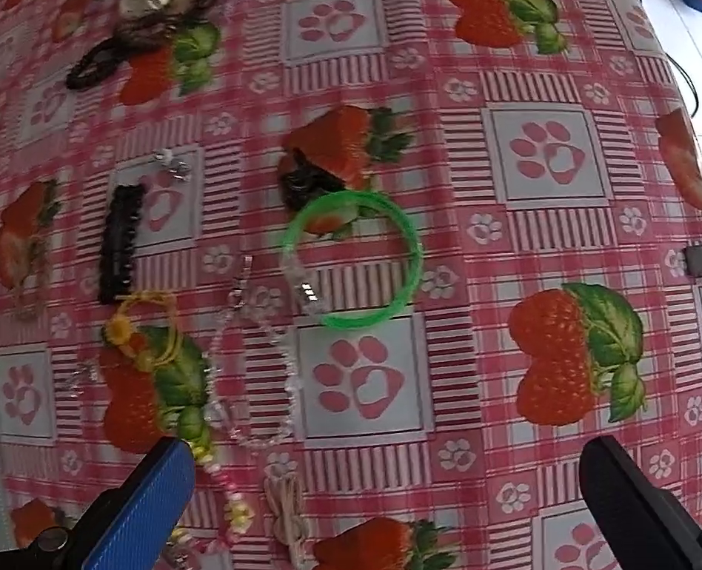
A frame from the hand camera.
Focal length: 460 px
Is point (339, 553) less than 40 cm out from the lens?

yes

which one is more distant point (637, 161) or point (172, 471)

point (637, 161)

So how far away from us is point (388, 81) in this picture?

around 27.7 cm

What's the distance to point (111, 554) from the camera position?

around 6.8 cm

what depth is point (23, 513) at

around 25.6 cm

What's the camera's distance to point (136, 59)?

around 31.1 cm

